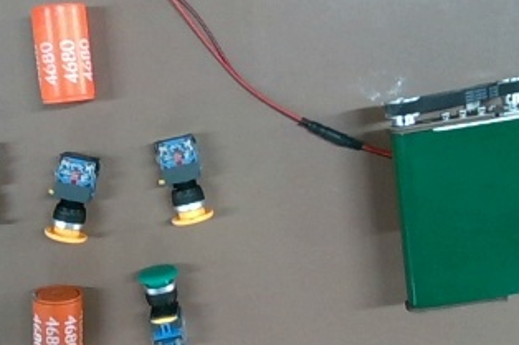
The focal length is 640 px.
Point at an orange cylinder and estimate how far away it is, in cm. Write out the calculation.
Position in the image: (58, 25)
Endpoints: (57, 4), (68, 101)
Span in pixels = sqrt((68 - 57)^2 + (101 - 4)^2) = 98 px
Physical span ≈ 8.0 cm
Distance = focal length * physical span / span in pixels = 640 * 8.0 / 98 = 52.2 cm
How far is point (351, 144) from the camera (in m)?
0.578
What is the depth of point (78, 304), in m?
0.585
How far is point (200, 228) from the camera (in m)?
0.601
